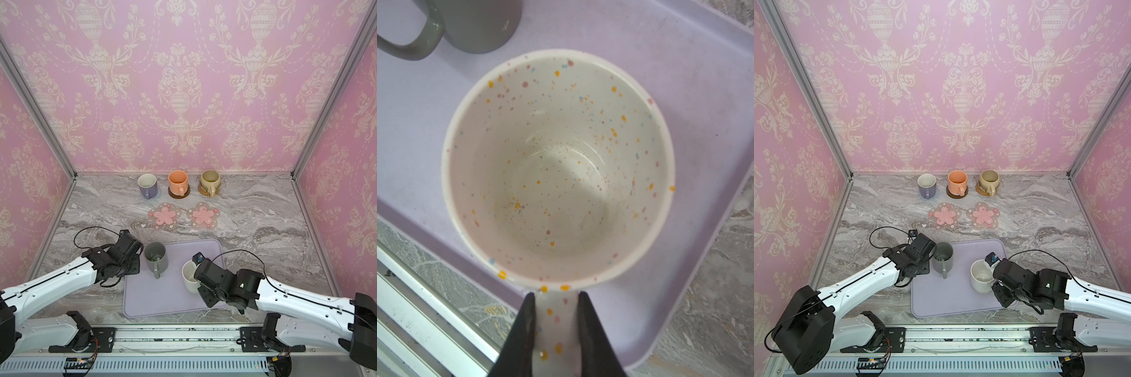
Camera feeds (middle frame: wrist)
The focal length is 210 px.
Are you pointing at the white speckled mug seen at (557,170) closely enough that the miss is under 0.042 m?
yes
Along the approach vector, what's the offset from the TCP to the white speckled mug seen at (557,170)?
0.087 m
